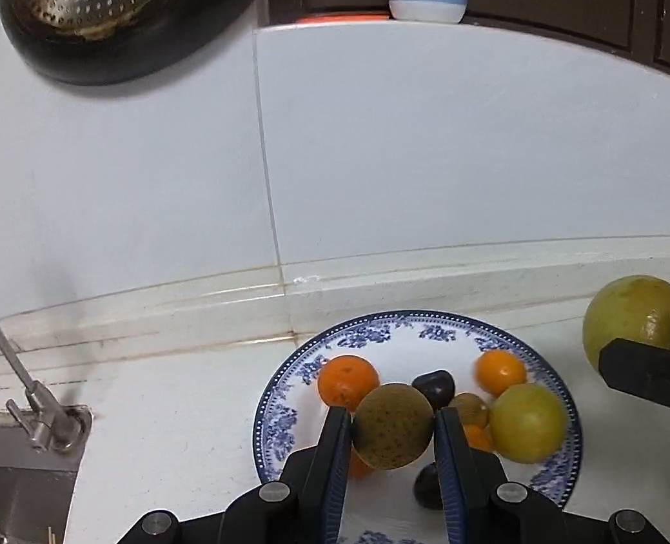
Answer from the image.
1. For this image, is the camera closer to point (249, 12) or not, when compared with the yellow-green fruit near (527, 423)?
No.
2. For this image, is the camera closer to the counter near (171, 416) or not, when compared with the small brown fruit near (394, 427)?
No.
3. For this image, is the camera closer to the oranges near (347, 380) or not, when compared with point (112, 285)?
Yes.
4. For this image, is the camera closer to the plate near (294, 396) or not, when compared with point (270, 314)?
Yes.
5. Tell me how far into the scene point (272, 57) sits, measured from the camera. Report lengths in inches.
9.2
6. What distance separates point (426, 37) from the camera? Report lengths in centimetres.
23.3
